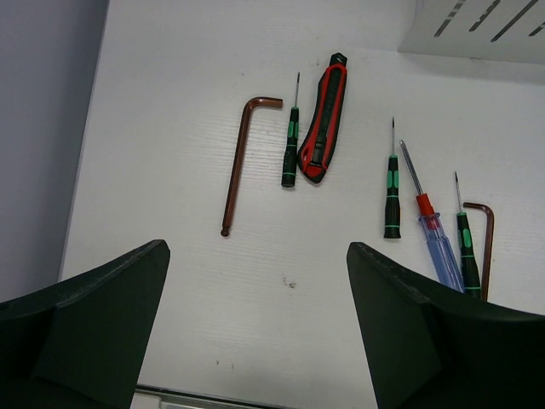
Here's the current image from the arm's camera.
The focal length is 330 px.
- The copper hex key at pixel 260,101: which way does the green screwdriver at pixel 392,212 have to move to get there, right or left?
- Left.
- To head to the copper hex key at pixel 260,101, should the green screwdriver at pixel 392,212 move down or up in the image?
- Up.
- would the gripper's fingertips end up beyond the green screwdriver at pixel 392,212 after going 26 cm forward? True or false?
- True.
